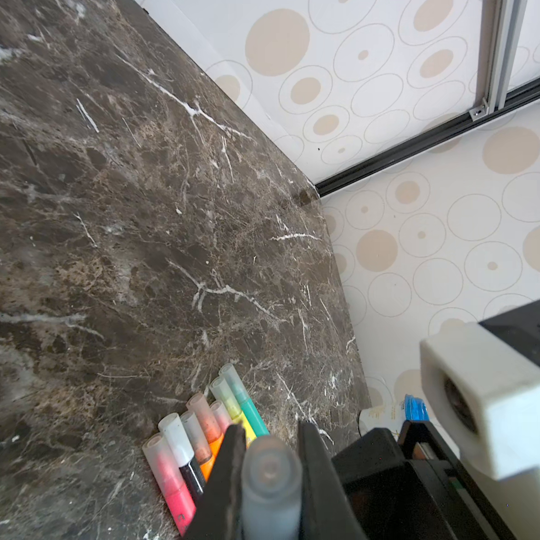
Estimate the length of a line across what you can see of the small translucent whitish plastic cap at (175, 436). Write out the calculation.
Real size ≈ 3.5 cm
Opposite edges: (165, 416), (188, 462)
Size in the image = √((188 - 165)² + (462 - 416)²) = 51 px
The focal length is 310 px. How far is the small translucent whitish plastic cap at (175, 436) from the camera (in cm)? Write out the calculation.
Depth = focal length · real size / size in the image = 310 · 3.5 / 51 = 21.3 cm
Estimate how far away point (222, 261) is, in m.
0.35
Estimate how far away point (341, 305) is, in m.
0.71
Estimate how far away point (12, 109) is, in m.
0.20
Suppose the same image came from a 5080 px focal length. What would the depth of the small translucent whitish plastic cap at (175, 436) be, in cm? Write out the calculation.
Depth = focal length · real size / size in the image = 5080 · 3.5 / 51 = 348.6 cm
